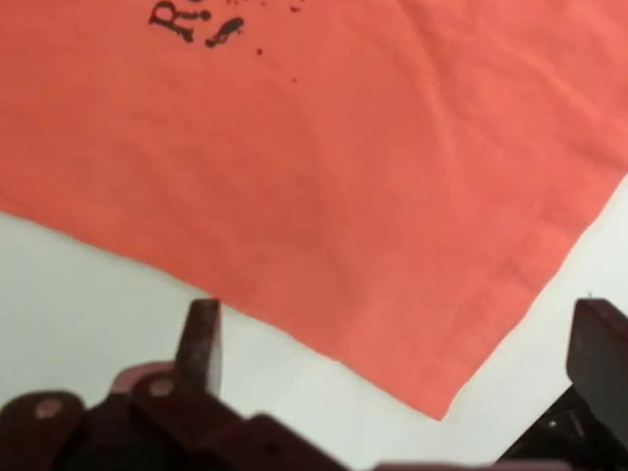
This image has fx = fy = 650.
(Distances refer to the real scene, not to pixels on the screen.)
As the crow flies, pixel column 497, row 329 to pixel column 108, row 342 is 20cm.
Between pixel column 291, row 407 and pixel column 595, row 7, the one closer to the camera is pixel column 595, row 7.
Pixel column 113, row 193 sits 30cm from the camera.
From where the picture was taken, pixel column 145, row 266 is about 32cm away.
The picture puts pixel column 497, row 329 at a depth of 33cm.
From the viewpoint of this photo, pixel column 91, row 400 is 36cm away.
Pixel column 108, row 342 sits 34cm from the camera.
